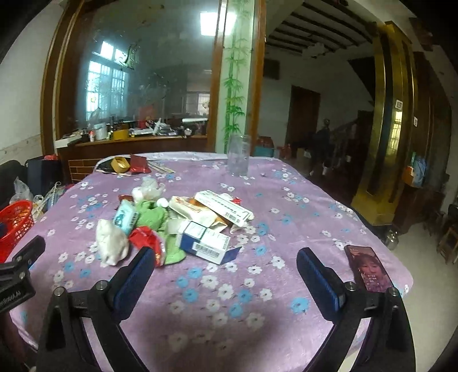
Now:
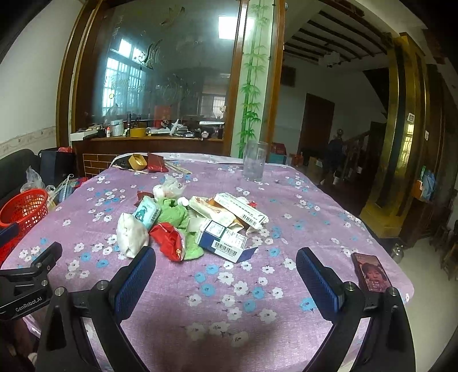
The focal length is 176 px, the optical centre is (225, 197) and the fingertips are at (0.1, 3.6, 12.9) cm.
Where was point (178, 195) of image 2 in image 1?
[157, 196]
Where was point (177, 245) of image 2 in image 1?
[156, 249]
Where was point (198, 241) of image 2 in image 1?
[179, 243]
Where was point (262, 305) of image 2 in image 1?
[249, 309]
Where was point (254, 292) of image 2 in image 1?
[240, 295]
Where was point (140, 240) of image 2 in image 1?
[119, 246]
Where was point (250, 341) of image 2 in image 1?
[236, 349]
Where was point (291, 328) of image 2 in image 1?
[282, 332]
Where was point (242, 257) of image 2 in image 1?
[226, 258]
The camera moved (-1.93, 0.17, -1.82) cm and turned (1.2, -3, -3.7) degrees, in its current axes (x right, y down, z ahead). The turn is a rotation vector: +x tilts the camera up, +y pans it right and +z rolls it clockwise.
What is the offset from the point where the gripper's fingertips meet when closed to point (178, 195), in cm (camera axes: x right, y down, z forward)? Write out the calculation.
In image 1: (157, 196)
Lens distortion: too large to triangulate
Depth ≈ 35.1 cm
Right of the camera ≈ -9.7 cm
Down from the camera ≈ -0.5 cm
From the fingertips = (right, down, depth) - fingertips = (-9.7, -0.5, 35.1) - (0.1, 3.6, 12.9) = (-9.8, -4.1, 22.2) cm
Is that point where the fingertips would close? no
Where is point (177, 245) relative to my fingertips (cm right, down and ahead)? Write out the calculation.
In image 1: (156, 249)
Lens distortion: too large to triangulate
Depth ≈ 25.2 cm
Right of the camera ≈ -7.3 cm
Down from the camera ≈ 7.2 cm
From the fingertips = (right, down, depth) - fingertips = (-7.3, 7.2, 25.2) - (0.1, 3.6, 12.9) = (-7.4, 3.6, 12.3) cm
Is that point where the fingertips would close? no
